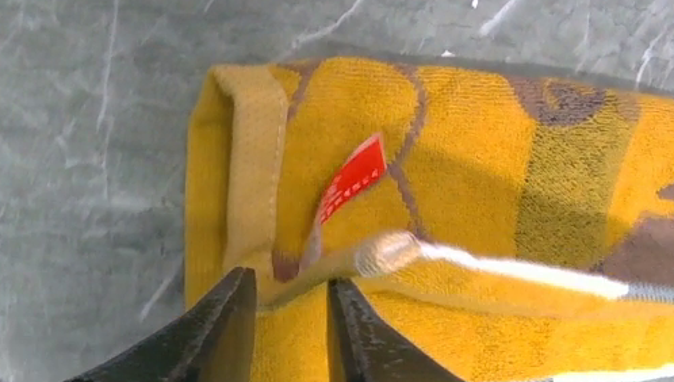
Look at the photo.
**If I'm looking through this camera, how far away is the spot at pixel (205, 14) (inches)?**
Approx. 6.6 inches

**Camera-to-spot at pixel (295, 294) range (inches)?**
Approx. 7.2 inches

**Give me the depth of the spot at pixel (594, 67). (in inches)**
Approx. 9.3 inches

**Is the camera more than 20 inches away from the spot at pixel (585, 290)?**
No

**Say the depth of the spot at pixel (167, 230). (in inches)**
Approx. 6.8 inches

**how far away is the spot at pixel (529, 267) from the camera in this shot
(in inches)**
Approx. 9.0 inches

